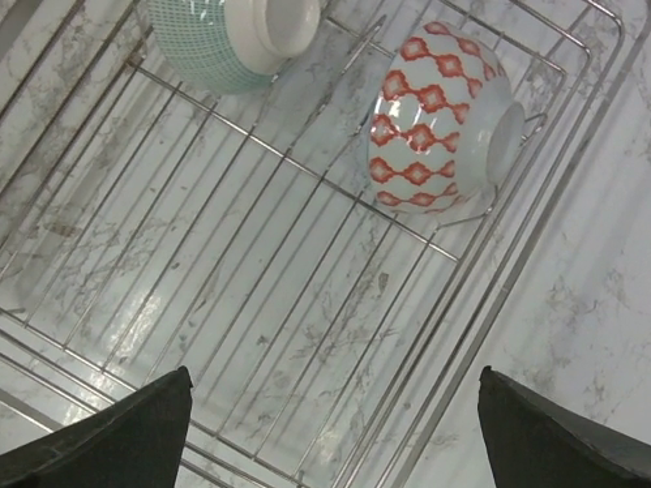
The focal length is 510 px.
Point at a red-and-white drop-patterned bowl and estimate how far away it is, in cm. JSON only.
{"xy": [448, 123], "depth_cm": 27.3}
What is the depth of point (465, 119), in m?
0.274
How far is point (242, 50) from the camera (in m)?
0.294
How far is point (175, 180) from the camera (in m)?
0.382
